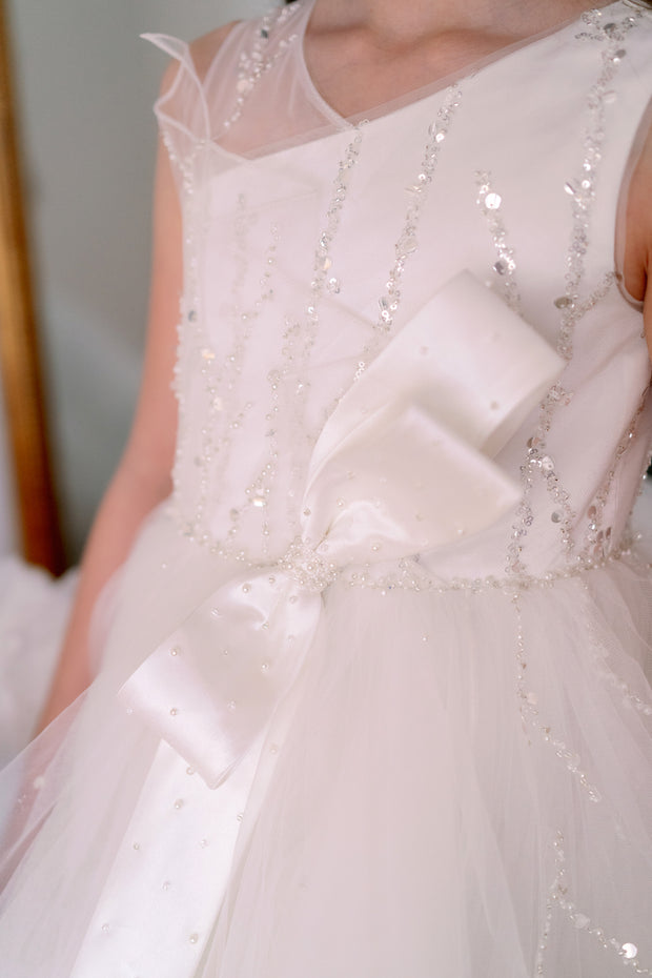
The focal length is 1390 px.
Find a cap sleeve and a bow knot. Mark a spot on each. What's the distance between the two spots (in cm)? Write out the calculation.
Cap sleeve: pixel (181, 105), depth ≈ 80.1 cm
Bow knot: pixel (308, 566), depth ≈ 71.5 cm
Gap in the image plane ≈ 27.1 cm
Depth gap = 80.1 - 71.5 = 8.6 cm
Straight-line distance = √(gap in the image plane² + depth gap²) = √(27.1² + 8.6²) = 28.4 cm
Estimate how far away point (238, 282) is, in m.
0.77
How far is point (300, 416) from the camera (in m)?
0.74
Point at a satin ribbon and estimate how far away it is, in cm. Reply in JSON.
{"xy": [354, 515], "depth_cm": 68.7}
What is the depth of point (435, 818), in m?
0.65
